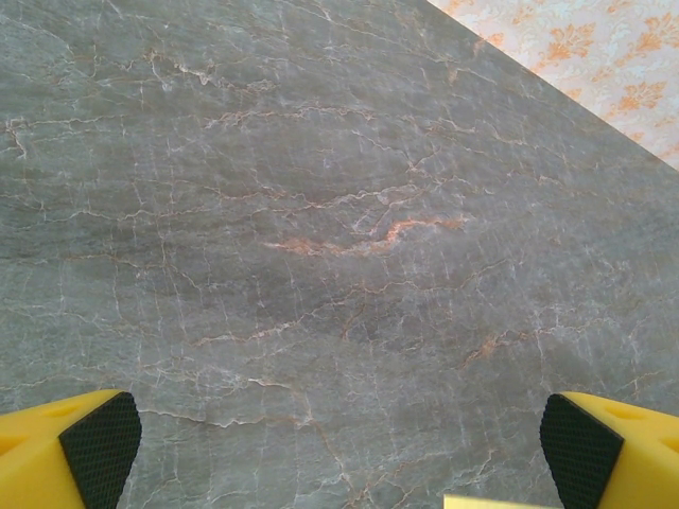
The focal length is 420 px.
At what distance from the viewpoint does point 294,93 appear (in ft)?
0.98

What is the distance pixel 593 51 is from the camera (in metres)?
0.48

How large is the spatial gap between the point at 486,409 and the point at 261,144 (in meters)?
0.24

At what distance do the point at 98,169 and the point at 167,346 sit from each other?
0.10 meters

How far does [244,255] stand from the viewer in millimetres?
242

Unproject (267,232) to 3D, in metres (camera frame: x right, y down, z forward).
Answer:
(-0.040, -0.014, 0.254)

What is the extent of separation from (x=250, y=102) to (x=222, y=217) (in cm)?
8.8

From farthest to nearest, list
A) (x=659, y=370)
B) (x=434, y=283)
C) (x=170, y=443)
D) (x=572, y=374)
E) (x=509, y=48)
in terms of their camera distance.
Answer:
(x=509, y=48) → (x=659, y=370) → (x=572, y=374) → (x=434, y=283) → (x=170, y=443)

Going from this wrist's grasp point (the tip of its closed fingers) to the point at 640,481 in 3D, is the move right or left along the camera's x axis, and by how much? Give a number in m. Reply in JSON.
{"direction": "right", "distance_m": 0.047}

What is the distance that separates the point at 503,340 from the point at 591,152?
316mm

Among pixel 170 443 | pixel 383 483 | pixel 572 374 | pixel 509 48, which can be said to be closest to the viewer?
pixel 170 443

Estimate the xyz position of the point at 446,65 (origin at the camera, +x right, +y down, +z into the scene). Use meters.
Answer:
(0.109, -0.186, 0.405)

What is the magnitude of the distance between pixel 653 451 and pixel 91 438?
0.10 meters

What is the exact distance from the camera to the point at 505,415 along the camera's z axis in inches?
11.89

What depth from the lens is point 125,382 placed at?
0.635 feet

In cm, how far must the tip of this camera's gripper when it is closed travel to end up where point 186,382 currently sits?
13.8

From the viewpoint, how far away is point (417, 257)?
1.009 feet

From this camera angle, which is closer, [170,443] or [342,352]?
[170,443]

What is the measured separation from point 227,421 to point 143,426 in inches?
1.54

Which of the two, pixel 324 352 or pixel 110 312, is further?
pixel 324 352

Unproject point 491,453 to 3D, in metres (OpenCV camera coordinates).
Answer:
(0.108, 0.136, 0.285)

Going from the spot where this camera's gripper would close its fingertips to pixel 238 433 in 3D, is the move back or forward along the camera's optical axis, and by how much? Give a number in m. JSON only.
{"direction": "forward", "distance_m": 0.117}

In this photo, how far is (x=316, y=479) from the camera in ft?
0.73

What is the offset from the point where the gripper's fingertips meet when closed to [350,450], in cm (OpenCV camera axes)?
(0.8, 7.6, 14.3)

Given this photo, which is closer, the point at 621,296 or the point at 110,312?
the point at 110,312

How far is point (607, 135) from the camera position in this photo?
53.8 centimetres

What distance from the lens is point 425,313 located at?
0.968 ft
